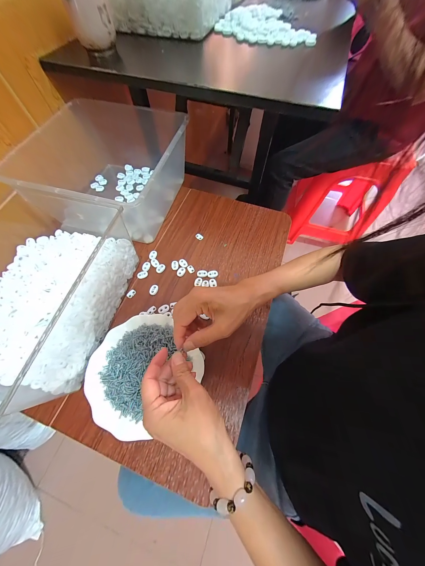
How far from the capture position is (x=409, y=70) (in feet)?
1.66

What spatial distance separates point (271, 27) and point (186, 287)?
0.63 meters

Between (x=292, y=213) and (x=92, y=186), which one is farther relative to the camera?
(x=292, y=213)

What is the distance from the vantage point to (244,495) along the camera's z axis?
0.579 feet

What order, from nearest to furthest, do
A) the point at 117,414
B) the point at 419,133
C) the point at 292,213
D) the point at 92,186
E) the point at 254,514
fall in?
the point at 254,514, the point at 117,414, the point at 92,186, the point at 419,133, the point at 292,213

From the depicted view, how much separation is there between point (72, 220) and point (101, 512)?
92.3 centimetres

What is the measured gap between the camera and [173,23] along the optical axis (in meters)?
0.41

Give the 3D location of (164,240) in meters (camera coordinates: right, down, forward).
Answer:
(-0.115, -0.102, 0.457)

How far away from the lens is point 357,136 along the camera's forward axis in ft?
2.00

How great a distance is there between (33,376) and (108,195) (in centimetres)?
44.5

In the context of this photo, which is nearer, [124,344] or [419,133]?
[124,344]

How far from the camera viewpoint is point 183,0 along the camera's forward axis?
0.38 metres

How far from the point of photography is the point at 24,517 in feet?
1.97

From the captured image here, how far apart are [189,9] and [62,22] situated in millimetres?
267

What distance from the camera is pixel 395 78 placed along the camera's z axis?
52.9 centimetres

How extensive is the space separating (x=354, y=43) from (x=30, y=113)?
0.79 m

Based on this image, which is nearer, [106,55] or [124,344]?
[124,344]

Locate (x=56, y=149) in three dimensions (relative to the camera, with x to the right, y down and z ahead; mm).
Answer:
(-375, -322, 456)

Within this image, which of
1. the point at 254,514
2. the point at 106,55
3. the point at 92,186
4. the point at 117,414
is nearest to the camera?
the point at 254,514

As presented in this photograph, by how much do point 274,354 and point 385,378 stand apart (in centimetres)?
22.0

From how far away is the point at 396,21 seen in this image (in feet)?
1.51

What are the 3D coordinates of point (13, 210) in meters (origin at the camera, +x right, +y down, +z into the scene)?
(-0.425, -0.156, 0.404)

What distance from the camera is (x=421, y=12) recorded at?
1.473ft
